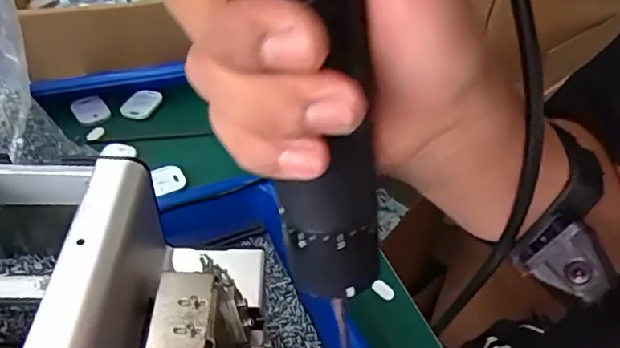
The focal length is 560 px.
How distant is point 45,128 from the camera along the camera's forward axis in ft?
1.398

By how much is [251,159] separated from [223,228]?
0.842 feet

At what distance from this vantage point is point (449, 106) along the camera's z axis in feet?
0.596

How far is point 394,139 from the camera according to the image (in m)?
0.194

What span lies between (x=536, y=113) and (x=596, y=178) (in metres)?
0.085

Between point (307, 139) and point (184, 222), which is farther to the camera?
point (184, 222)

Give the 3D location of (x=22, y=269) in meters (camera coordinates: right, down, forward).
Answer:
(-0.150, 0.050, 0.291)

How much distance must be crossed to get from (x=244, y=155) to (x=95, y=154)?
34.7 cm

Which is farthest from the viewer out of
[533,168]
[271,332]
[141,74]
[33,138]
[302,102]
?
[141,74]

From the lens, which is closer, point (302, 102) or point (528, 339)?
point (302, 102)

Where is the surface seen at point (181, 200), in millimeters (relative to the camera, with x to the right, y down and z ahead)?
(-94, 20, 408)

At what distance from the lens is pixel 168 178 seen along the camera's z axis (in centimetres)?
46.2

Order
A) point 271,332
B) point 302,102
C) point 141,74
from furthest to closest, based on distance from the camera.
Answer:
1. point 141,74
2. point 271,332
3. point 302,102

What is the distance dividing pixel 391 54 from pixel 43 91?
41.8cm

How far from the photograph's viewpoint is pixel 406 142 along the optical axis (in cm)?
19.7

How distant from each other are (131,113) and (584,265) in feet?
1.330

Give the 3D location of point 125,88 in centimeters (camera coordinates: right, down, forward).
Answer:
(-17.2, -8.0, 52.0)

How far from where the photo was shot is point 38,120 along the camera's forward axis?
0.421m

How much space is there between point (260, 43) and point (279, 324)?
0.263 metres

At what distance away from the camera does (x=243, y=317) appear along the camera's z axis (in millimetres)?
279

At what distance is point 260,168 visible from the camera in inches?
6.55

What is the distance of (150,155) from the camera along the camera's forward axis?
48.5cm

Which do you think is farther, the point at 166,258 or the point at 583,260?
the point at 166,258
